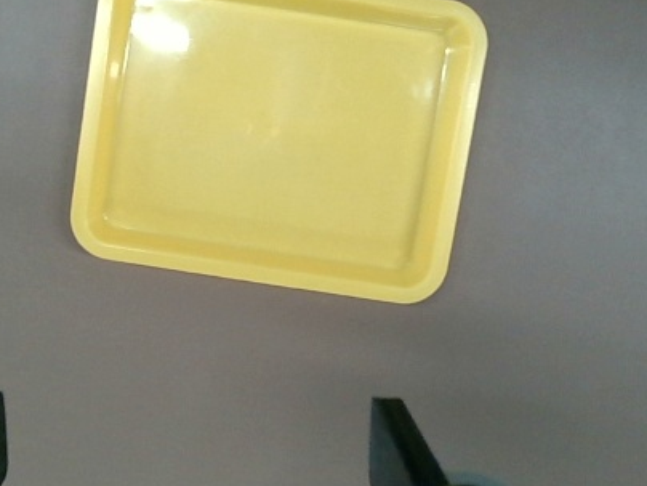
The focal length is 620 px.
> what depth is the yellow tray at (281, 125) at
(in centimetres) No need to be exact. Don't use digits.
Fifty-six centimetres.
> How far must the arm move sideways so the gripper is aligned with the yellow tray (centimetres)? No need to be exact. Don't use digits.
Six centimetres to the right.
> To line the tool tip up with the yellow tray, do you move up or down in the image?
Up.
